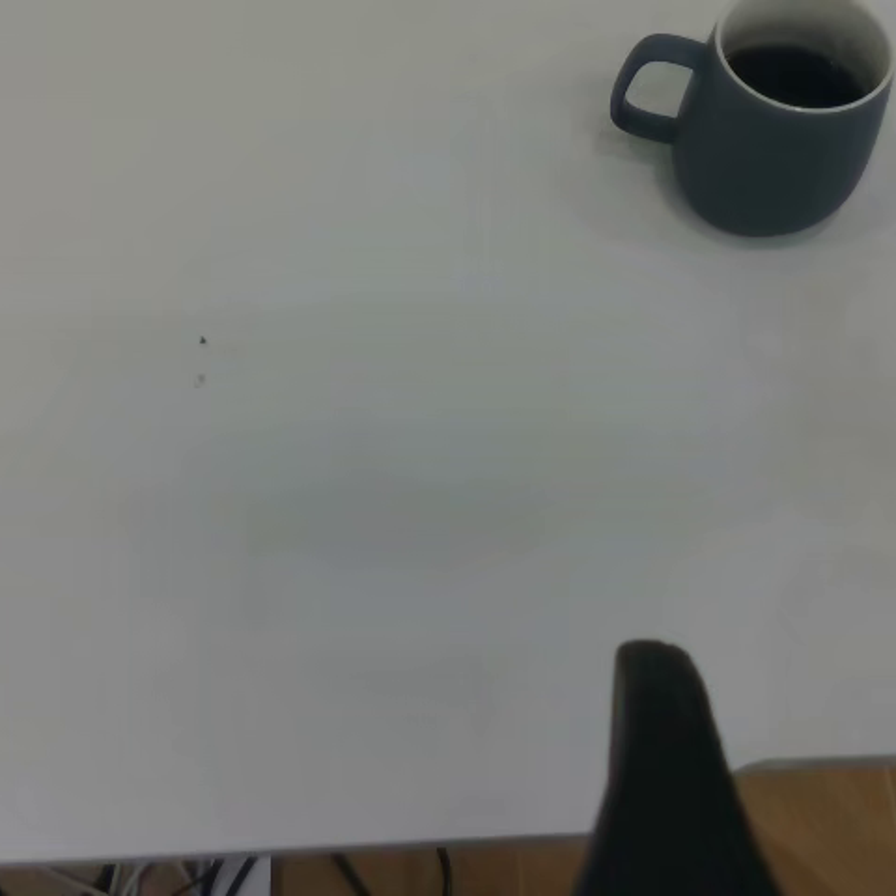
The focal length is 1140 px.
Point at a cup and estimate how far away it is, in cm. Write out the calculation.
Location: (779, 131)
Edges: (613, 119), (882, 119)
Span in the image = 882 − 613 = 269 px
Physical span ≈ 13.0 cm
Distance = focal length × physical span / span in the image = 1140 × 13.0 / 269 = 55.1 cm
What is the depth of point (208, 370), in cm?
53.5
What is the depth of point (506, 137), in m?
0.597
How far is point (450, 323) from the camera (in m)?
0.547
